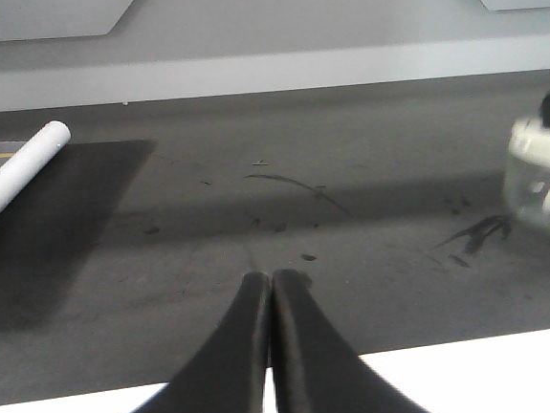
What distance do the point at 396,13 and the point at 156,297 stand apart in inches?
30.87

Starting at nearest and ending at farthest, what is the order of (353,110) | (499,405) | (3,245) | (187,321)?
(499,405)
(187,321)
(3,245)
(353,110)

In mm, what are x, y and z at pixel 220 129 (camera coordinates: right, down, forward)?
(-87, -124, 752)

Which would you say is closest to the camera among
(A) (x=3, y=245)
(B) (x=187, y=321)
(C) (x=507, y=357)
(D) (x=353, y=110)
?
(C) (x=507, y=357)

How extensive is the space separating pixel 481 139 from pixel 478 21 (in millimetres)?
428

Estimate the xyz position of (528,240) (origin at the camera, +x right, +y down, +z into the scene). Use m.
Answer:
(0.227, 0.030, 0.431)

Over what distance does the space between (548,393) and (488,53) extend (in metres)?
0.89

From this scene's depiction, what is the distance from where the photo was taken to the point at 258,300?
0.10 metres

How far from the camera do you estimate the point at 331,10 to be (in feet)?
2.97

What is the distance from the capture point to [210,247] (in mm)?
442

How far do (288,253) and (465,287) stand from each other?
147 millimetres

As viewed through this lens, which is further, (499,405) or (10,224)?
(10,224)

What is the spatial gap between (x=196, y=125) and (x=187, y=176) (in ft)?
0.70

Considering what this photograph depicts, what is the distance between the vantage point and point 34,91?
0.90 m

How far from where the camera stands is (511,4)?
0.93m

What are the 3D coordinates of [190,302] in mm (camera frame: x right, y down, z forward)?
(-66, 75, 373)

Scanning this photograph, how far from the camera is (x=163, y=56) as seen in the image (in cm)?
89.9

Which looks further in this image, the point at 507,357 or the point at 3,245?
the point at 3,245

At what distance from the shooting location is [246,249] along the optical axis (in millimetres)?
436

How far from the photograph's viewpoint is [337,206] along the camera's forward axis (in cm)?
50.2

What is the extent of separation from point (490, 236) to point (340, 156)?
0.24 meters

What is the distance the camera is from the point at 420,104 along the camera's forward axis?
2.703 ft

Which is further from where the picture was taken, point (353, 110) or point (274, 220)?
point (353, 110)
